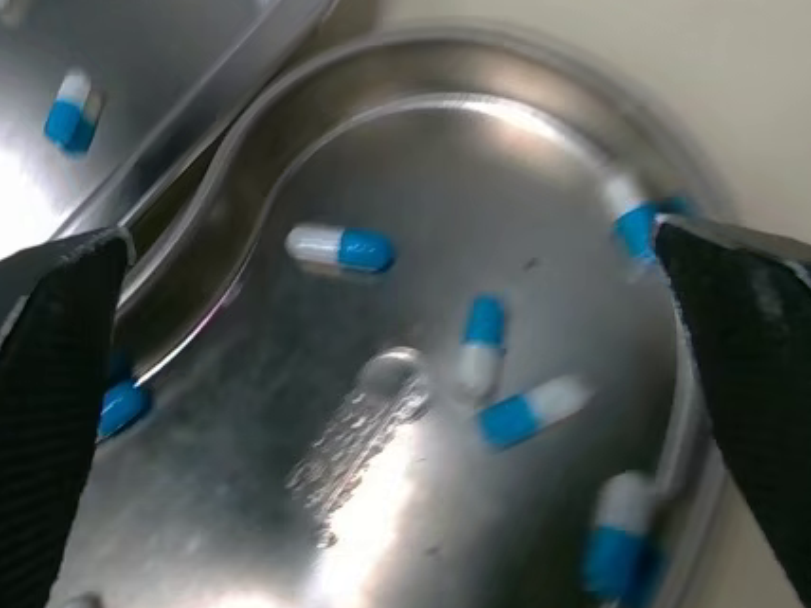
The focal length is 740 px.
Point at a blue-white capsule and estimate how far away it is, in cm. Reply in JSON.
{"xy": [349, 249], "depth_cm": 15.7}
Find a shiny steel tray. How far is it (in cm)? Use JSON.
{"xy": [307, 495], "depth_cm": 14.1}
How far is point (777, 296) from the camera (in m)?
0.073
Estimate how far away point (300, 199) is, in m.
0.167
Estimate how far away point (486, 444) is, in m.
0.139
